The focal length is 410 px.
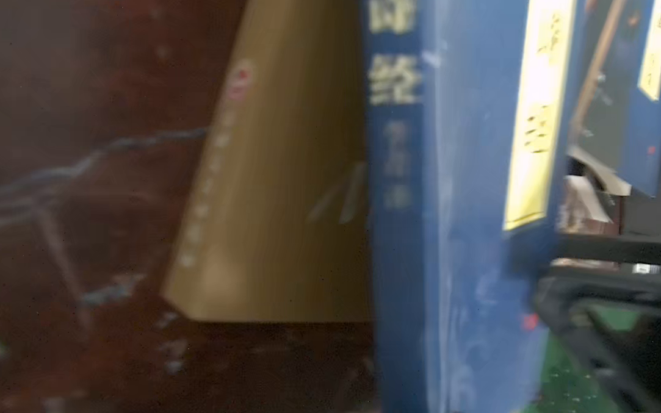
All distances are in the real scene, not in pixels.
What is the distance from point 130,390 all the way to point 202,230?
31 mm

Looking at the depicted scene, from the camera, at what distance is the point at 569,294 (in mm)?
117

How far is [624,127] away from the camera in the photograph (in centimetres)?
25.3

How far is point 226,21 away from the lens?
81 millimetres

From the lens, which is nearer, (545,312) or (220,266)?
(220,266)

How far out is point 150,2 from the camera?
0.237 feet

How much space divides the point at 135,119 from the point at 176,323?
3.5 centimetres

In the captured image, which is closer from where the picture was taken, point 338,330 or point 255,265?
point 255,265

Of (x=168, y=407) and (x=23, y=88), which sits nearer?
(x=23, y=88)

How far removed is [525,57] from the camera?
0.110 metres

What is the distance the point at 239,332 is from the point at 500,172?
0.078 metres

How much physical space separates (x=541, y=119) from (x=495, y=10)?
44 mm

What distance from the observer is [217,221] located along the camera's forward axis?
0.234 ft

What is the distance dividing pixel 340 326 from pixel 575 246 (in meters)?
0.102

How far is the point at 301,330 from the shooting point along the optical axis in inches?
4.24

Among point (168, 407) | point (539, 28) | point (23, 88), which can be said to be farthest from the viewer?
point (539, 28)

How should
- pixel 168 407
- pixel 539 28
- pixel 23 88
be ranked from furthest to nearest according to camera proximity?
1. pixel 539 28
2. pixel 168 407
3. pixel 23 88

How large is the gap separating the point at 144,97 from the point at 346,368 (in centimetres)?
8.6

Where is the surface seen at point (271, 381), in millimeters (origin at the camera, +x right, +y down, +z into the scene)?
(-13, 39, 104)

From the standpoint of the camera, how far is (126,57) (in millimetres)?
72

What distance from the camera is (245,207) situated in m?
0.073

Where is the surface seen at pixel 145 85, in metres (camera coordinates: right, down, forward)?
(-0.029, -0.018, 0.074)

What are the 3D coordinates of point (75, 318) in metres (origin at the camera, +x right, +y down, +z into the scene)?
(-0.038, 0.016, 0.074)
